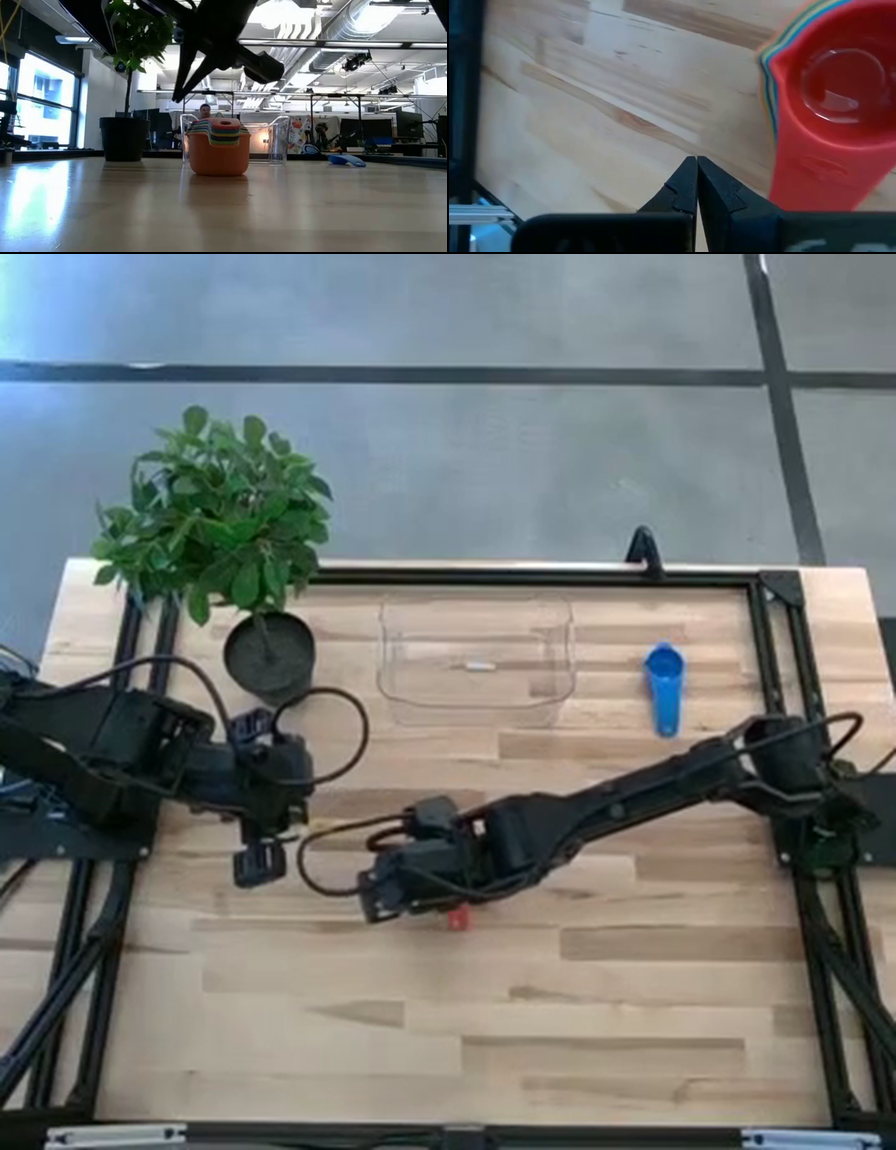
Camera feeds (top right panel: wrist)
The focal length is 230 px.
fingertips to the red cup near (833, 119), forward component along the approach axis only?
In the pointing direction, the distance still to close between the jaws and the red cup near (833, 119) is 0.8 inches.
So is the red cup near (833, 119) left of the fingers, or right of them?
In this image, the red cup near (833, 119) sits on the gripper's right.
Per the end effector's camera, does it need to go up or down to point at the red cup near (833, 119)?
In the camera picture, the jaws need to travel toward the red cup near (833, 119) by going up.
